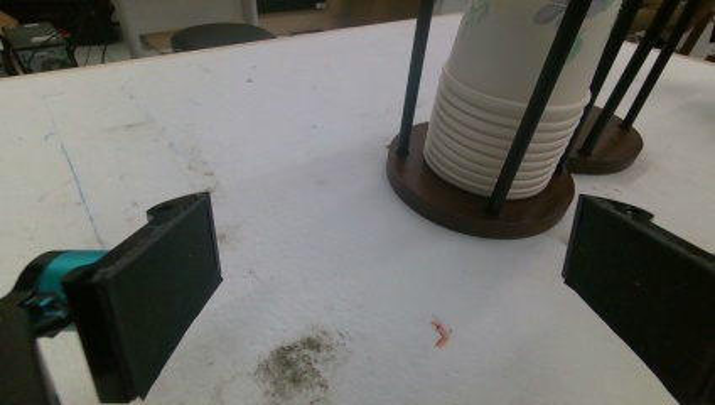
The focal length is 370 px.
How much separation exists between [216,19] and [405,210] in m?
1.804

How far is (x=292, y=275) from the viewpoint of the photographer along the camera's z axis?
0.521 feet

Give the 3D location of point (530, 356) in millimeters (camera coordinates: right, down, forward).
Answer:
(64, 57, 134)

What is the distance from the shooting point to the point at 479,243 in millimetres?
181

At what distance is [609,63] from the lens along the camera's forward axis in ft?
0.579

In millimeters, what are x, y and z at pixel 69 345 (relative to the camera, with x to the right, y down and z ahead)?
(-90, 44, 113)

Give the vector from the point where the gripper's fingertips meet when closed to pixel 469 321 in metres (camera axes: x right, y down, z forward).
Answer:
(0.035, 0.040, 0.031)

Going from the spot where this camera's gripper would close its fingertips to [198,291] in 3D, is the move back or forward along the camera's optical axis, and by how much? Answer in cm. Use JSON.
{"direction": "back", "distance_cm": 3.2}

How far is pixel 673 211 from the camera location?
21.2cm

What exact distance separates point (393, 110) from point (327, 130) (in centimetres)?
6.5

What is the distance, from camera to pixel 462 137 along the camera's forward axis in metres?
0.182

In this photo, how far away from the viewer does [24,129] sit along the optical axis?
0.776 feet

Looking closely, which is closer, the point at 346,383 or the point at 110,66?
the point at 346,383

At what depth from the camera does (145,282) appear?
0.206 feet

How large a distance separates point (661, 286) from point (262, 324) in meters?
0.121

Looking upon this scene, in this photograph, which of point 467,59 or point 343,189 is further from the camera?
point 343,189

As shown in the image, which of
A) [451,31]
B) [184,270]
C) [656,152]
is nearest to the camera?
[184,270]

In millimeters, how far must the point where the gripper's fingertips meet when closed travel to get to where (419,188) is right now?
87

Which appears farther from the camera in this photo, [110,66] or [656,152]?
[110,66]

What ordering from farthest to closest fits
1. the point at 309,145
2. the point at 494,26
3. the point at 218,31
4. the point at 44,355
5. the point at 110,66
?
1. the point at 218,31
2. the point at 110,66
3. the point at 309,145
4. the point at 494,26
5. the point at 44,355

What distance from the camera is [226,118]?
26.6 cm

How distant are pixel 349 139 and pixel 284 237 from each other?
4.06 inches

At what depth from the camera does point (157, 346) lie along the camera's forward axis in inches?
2.57

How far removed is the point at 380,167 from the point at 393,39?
301 mm

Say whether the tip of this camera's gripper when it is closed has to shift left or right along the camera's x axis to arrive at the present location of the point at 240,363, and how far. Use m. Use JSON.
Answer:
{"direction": "left", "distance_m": 0.050}

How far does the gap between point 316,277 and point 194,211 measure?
85 mm

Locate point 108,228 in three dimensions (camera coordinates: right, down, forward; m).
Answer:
(-0.119, 0.012, 0.173)
